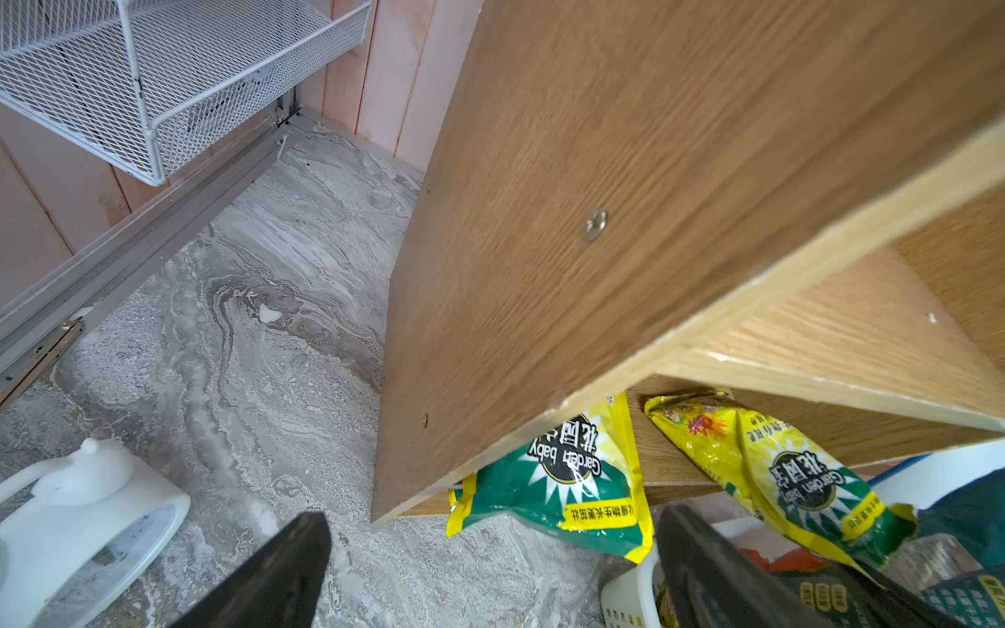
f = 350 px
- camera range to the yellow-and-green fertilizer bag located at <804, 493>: 8.7 inches
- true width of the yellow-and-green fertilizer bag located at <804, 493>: 2.4 inches
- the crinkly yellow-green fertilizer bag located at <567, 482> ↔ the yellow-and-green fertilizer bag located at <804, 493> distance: 6.4 inches
